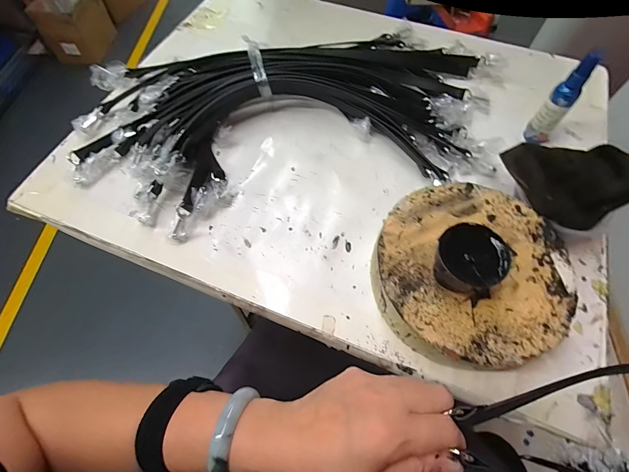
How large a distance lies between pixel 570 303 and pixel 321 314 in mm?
249

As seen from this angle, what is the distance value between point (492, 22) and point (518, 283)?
1.588m

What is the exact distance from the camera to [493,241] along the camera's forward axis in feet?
0.994

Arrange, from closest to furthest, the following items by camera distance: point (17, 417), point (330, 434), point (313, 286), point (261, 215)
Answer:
1. point (330, 434)
2. point (17, 417)
3. point (313, 286)
4. point (261, 215)

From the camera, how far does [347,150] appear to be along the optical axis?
1.577 feet

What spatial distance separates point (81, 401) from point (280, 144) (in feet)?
1.227

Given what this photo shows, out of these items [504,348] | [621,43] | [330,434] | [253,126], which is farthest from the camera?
[621,43]

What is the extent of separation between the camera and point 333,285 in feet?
1.276

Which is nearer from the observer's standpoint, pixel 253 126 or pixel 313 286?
pixel 313 286

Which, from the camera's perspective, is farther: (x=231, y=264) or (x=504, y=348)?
(x=231, y=264)

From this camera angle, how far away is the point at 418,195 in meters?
0.383

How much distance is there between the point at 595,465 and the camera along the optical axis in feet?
2.201

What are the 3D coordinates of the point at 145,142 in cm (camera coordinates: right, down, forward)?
(-23.2, -12.9, 45.4)

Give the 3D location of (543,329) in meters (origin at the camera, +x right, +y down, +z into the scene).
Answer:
(0.216, 0.088, 0.313)

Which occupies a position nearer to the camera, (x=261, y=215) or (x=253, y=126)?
(x=261, y=215)

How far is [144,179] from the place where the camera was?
44.4cm

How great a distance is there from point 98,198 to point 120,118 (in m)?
0.136

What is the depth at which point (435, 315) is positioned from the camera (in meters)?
0.320

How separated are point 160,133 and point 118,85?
6.54 inches

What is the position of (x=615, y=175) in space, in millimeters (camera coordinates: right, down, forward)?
(332, -67, 364)

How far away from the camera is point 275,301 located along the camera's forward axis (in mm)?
382

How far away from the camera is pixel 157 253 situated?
0.413 metres

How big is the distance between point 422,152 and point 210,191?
293 mm
